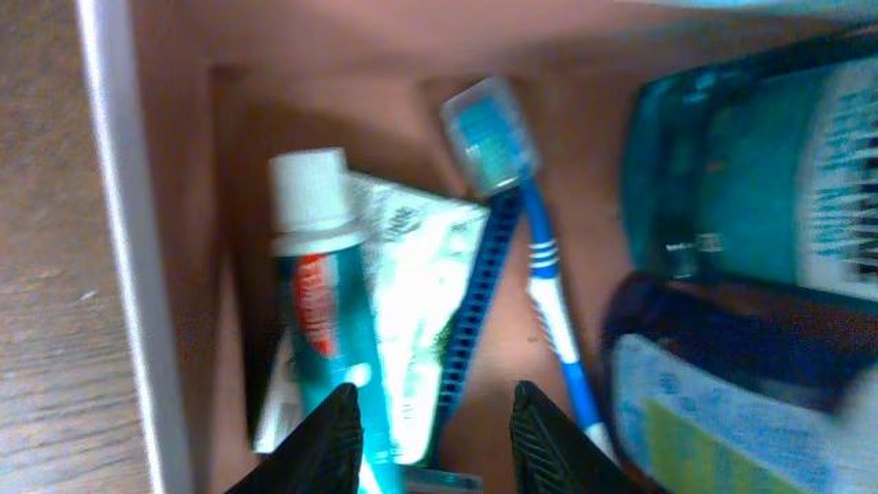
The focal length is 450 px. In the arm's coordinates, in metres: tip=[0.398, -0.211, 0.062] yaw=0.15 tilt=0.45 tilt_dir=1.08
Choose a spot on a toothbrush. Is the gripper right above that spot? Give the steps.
Toothbrush: at (489, 136)
Where the gripper would land: (396, 342)
Offset right in the picture ≈ 0.033 m
Offset up in the picture ≈ 0.066 m
Picture right, in the arm's axes = (cos(yaw), sin(yaw)) = (cos(0.15), sin(0.15)) = (0.989, 0.149)
Picture up, in the arm's axes = (-sin(yaw), cos(yaw)) = (-0.149, 0.989)
Move = offset right × picture right + offset up × picture up = 0.033 × (0.989, 0.149) + 0.066 × (-0.149, 0.989) = (0.023, 0.070) m
Target = tip + move = (0.398, -0.211) + (0.023, 0.070) = (0.421, -0.141) m
Length of the move = √(0.023² + 0.070²) = 0.074 m
Lined up (within 0.02 m)? 0.074 ≥ 0.02, so no
